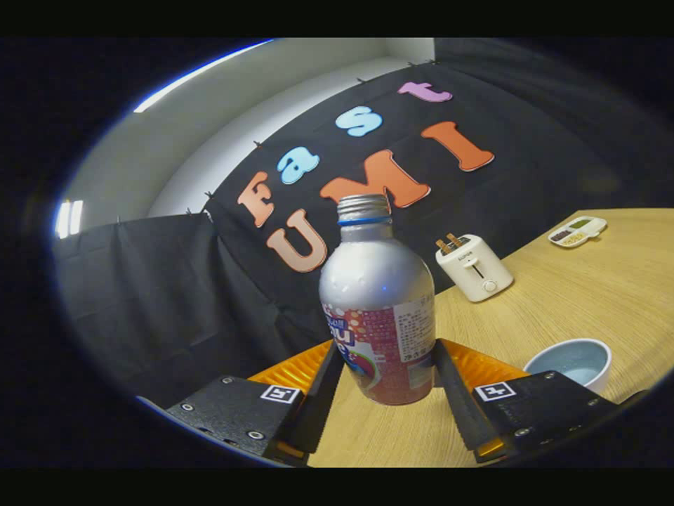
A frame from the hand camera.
Query: Quick one: depth of pixel (517, 253), in m?
Result: approx. 0.554 metres
Query: Please report how much more distance separates the camera from pixel (276, 106) than from pixel (474, 201). Use m.
Result: approx. 0.463 metres
Query: What's the straight distance from the silver bottle seen at (378, 294) over to the white toaster seen at (475, 267), in m?
Result: approx. 0.447 metres
Query: Is it the case that the silver bottle seen at (378, 294) is closer to the camera than the white toaster seen at (475, 267)?
Result: yes
Query: What distance separates pixel (242, 338) from the camera, in m?
Result: approx. 1.124 metres
